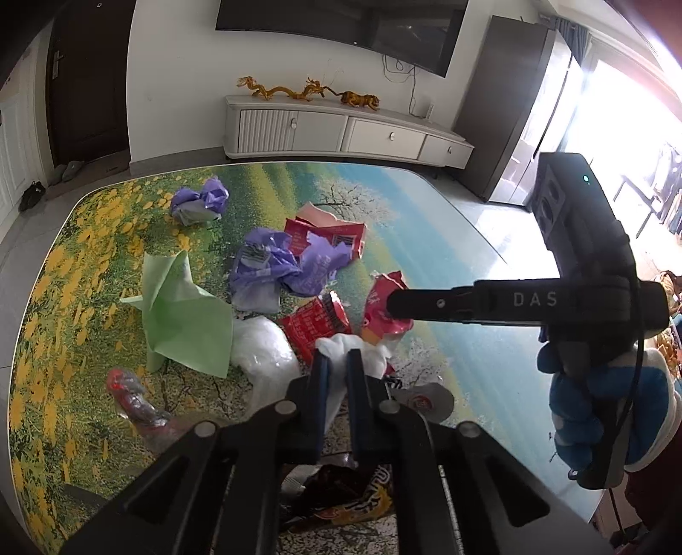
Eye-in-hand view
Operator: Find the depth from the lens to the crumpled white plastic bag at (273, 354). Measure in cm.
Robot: 13.0 cm
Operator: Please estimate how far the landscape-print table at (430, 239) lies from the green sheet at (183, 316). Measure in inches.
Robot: 10.6 in
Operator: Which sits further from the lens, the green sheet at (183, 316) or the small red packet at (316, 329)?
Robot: the small red packet
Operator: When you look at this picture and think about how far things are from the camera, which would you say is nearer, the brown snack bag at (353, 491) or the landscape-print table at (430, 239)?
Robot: the brown snack bag
